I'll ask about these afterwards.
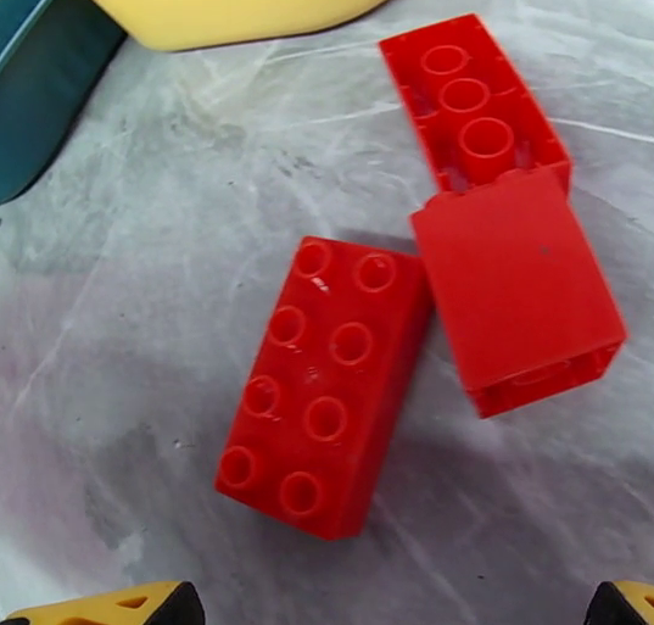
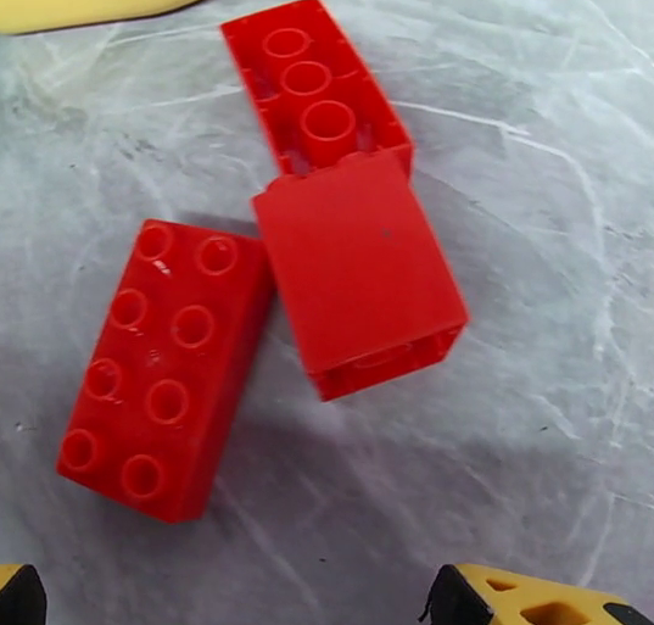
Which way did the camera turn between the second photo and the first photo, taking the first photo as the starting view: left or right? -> right
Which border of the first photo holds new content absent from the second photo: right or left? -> left
